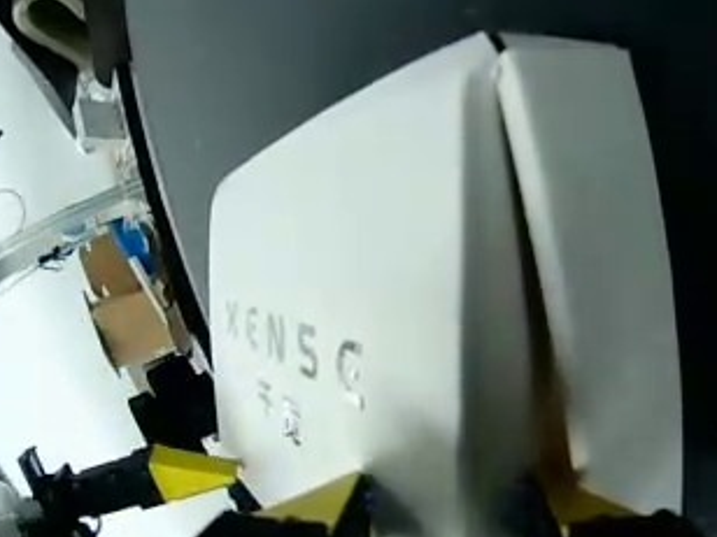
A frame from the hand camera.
**How far off is pixel column 448, row 224 from whoever took this picture?**
0.08 m

**Depth reading at pixel column 38, row 301?**
2.55 m

**What's the depth of pixel column 394, row 52 in this frame?**
0.15 m

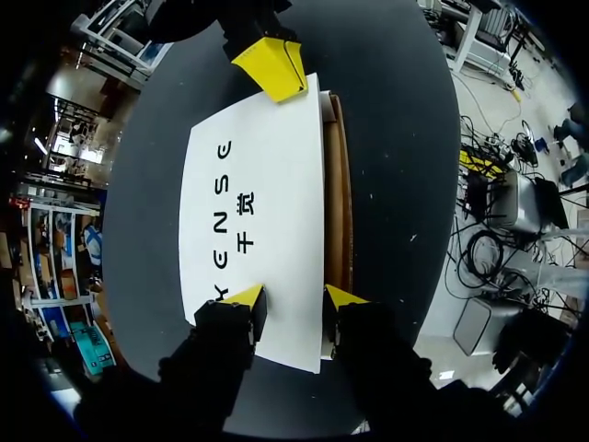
**How far off is pixel column 351, row 157 from whoever took this picture?**
0.15 m

**Depth reading at pixel column 135, row 263?**
0.25 m

**What's the depth of pixel column 324, row 369 in this frame?**
0.14 m

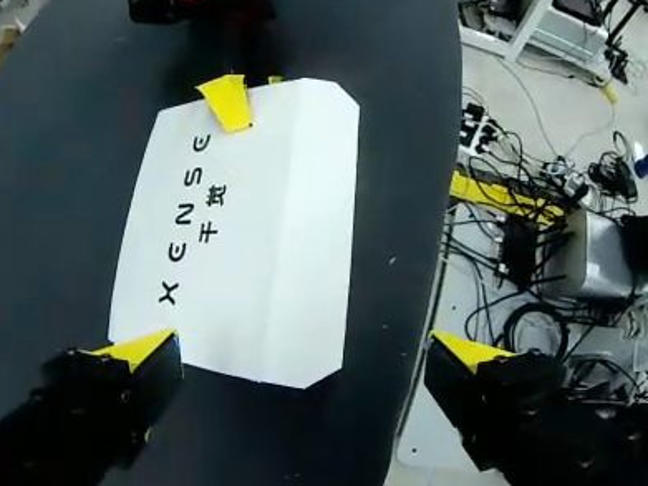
**How far off is pixel column 52, row 236 from whoever took this picture?**
0.27 m

**Depth reading at pixel column 62, row 304?**
0.26 m

**What's the depth of pixel column 549, row 67 in this frame?**
1.31 m

